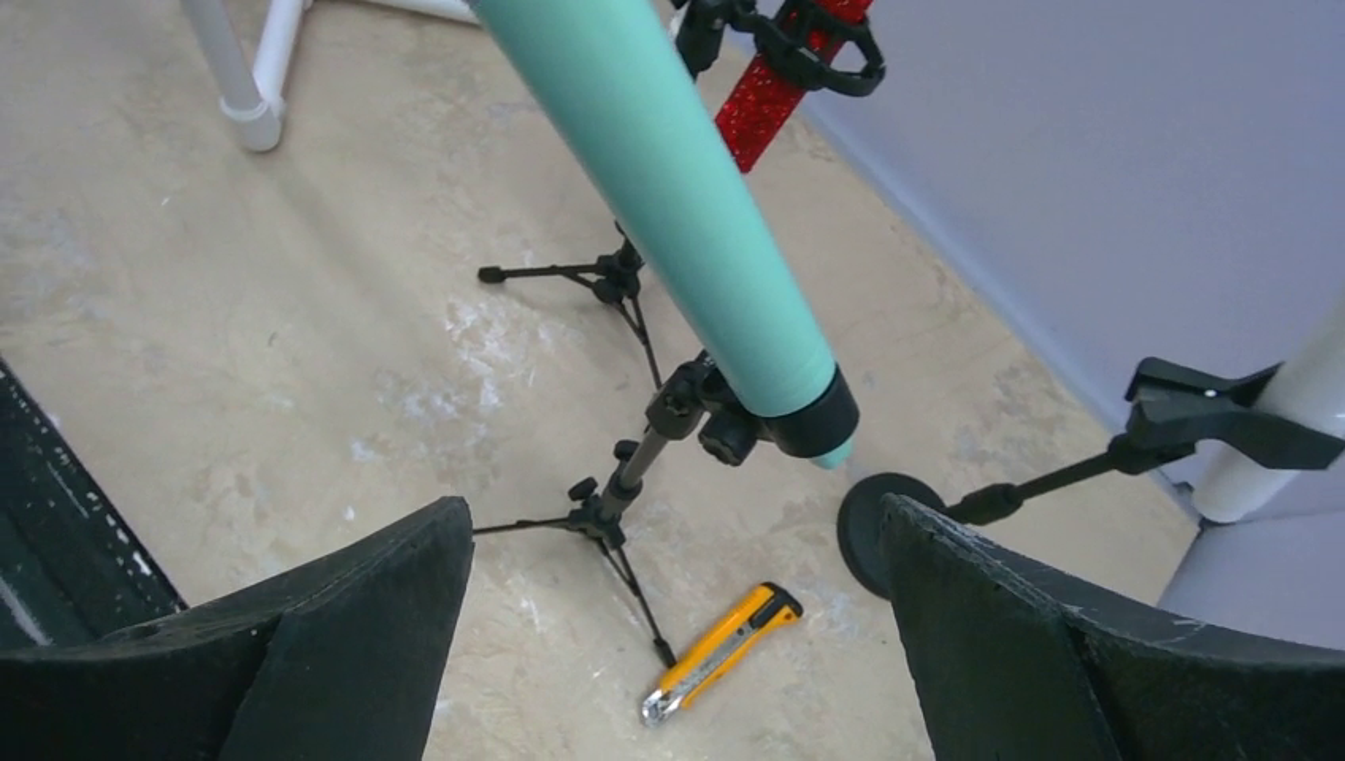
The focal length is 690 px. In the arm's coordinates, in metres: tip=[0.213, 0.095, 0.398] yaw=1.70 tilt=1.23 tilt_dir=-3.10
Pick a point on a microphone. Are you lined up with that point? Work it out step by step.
Microphone: pixel (590, 54)
Going straight down, the gripper lands at: (545, 632)
Gap right in the image: about -0.028 m (measured parallel to the ground, though from here the point appears right of the landing spot)
Gap up in the image: about 0.083 m
Image right, in the arm's axes = (cos(yaw), sin(yaw)) = (cos(1.70), sin(1.70)) = (-0.129, 0.992)
Image up, in the arm's axes = (-sin(yaw), cos(yaw)) = (-0.992, -0.129)
Move = gap right * image right + gap up * image up = -0.028 * (-0.129, 0.992) + 0.083 * (-0.992, -0.129) = (-0.079, -0.038) m
Target = tip + move = (0.213, 0.095) + (-0.079, -0.038) = (0.134, 0.057) m
Length of the move = sqrt((-0.079)^2 + (-0.038)^2) = 0.088 m
Lined up (within 0.02 m)? 0.088 >= 0.02, so no
